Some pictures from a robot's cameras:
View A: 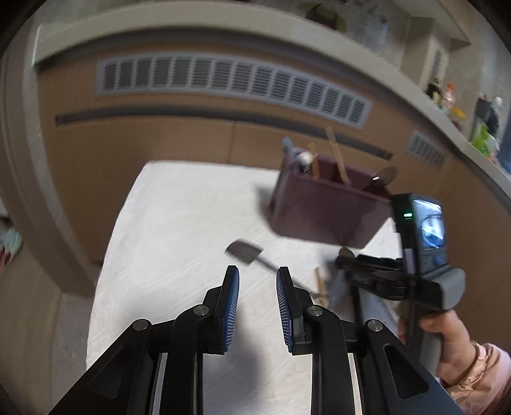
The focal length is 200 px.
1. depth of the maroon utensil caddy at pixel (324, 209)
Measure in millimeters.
Approximately 254 millimetres
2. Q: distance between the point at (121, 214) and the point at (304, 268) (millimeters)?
Approximately 266 millimetres
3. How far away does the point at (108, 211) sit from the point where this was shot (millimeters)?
Approximately 439 millimetres
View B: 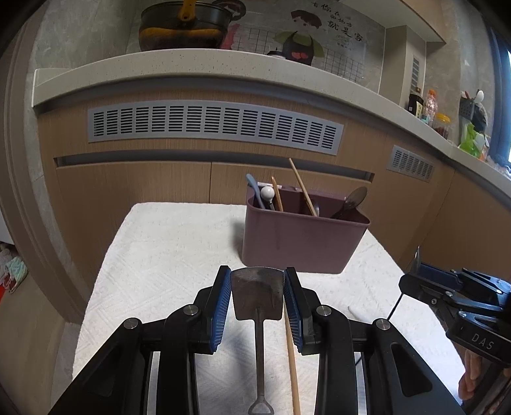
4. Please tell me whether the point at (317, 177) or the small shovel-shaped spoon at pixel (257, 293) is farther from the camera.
The point at (317, 177)
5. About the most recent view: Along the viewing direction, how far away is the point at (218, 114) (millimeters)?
Approximately 367 millimetres
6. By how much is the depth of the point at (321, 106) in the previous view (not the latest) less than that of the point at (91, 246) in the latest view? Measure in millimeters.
84 millimetres
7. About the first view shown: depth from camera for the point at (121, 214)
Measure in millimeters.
Approximately 242 millimetres
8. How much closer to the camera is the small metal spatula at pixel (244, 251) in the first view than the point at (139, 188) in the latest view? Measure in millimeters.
156 millimetres
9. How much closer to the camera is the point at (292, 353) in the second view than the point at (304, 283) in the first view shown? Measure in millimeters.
51 millimetres
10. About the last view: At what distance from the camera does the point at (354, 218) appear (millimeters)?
Approximately 300 millimetres
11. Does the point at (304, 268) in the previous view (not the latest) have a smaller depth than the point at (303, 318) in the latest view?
No
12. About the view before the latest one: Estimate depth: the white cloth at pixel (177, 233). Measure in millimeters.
Approximately 248 millimetres
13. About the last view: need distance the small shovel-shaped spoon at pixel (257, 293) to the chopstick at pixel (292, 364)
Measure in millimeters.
Approximately 141 millimetres
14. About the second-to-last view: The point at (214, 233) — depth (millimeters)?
Approximately 265 millimetres
